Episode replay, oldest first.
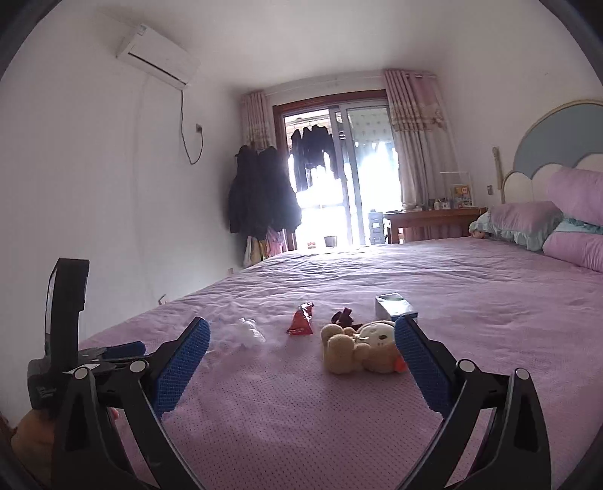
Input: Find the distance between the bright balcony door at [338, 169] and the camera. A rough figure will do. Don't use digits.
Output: Two hundred seventy-one centimetres
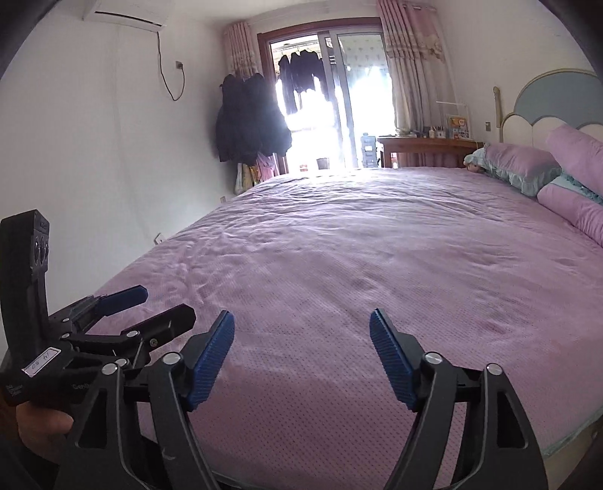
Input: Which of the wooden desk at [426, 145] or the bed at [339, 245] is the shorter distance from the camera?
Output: The bed
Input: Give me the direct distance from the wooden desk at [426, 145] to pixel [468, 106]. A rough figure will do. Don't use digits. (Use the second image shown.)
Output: Seventy-seven centimetres
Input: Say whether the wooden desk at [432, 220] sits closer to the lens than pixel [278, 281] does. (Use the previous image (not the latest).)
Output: No
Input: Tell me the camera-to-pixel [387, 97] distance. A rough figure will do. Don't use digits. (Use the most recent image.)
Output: Two hundred fifteen centimetres
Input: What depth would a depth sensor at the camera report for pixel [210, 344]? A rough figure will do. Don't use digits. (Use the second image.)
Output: Nine centimetres
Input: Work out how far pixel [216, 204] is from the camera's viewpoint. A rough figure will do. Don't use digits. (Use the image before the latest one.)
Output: Two hundred fourteen centimetres
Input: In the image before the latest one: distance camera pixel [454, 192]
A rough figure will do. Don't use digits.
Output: Two hundred fourteen centimetres
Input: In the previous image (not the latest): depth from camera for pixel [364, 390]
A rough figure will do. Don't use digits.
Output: Twenty-three centimetres
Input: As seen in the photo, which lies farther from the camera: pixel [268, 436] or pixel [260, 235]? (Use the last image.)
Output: Pixel [260, 235]
